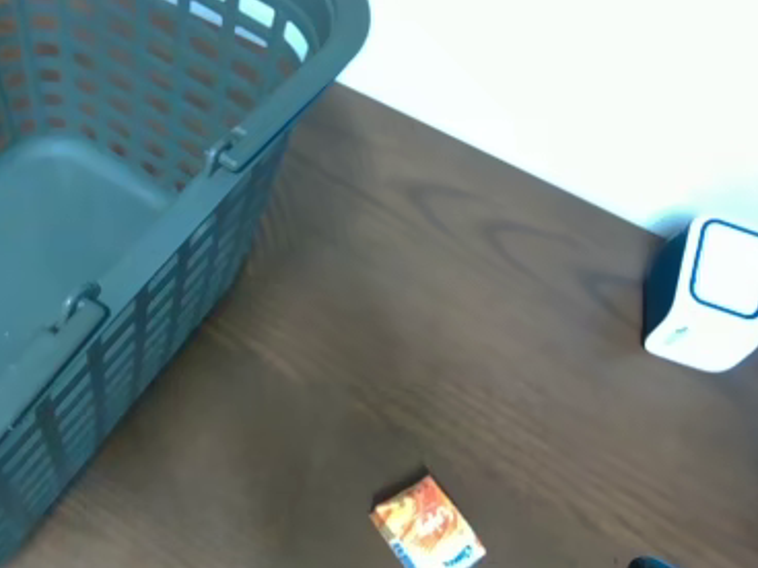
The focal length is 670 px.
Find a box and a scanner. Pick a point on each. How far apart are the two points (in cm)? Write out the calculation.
Box: pixel (427, 534), depth ≈ 48.7 cm
Scanner: pixel (713, 297), depth ≈ 58.9 cm
Offset in the image plane ≈ 33.0 cm
Depth offset = 58.9 − 48.7 = 10.2 cm
Total distance = √(offset in the image plane² + depth offset²) = √(33.0² + 10.2²) = 34.5 cm
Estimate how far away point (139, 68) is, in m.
0.49
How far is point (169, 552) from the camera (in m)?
0.48
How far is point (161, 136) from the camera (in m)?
0.53
